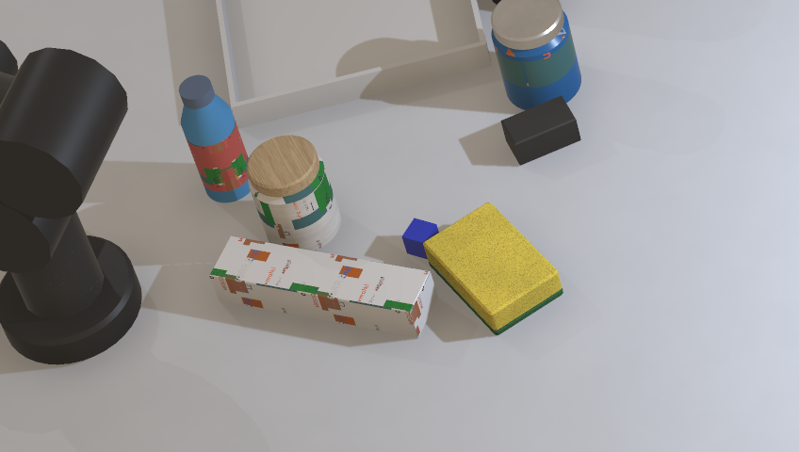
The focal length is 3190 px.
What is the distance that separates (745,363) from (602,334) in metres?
0.131

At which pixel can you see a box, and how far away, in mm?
[324,286], 2804 mm

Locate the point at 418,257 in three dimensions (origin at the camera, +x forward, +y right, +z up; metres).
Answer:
(2.854, 0.017, -0.028)

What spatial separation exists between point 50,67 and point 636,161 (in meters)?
0.549

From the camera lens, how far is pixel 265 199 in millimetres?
2834

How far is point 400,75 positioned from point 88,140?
16.70 inches

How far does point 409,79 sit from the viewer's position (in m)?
2.991

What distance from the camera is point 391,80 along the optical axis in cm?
298.9

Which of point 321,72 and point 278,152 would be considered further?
point 321,72

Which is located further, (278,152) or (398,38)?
(398,38)

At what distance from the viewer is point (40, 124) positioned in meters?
2.640

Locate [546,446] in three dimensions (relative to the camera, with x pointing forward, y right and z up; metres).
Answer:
(2.684, 0.124, -0.186)

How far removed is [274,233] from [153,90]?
0.272 meters

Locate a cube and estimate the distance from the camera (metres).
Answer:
[418, 236], 2.839 metres

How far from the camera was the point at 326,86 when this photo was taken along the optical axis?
117.44 inches

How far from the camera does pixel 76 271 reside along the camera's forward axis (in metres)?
2.816

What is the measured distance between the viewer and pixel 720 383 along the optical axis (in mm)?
2690

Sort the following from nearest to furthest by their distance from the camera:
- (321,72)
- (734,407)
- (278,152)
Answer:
(734,407) < (278,152) < (321,72)

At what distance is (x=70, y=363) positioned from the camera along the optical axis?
9.352 feet
